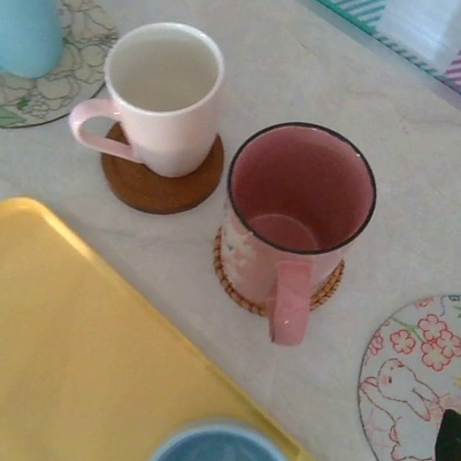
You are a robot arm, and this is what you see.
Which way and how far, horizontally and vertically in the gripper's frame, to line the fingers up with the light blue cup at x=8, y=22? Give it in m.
0.167 metres left and 0.089 metres up
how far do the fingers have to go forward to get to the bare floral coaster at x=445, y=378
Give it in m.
0.202 metres
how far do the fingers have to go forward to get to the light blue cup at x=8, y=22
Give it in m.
0.345 metres
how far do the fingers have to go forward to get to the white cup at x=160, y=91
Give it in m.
0.325 metres
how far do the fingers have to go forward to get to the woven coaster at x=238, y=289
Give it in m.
0.233 metres
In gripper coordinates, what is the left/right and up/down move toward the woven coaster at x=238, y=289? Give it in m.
0.019 metres right and 0.096 metres down
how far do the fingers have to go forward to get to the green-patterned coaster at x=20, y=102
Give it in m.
0.384 metres
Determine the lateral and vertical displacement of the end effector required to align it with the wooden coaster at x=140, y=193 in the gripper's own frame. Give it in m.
0.062 metres left and 0.044 metres down
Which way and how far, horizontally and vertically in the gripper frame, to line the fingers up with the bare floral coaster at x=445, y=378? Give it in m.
0.178 metres right and 0.157 metres down
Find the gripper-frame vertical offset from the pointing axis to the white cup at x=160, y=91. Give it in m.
0.037 metres up
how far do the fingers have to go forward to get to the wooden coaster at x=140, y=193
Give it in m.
0.306 metres
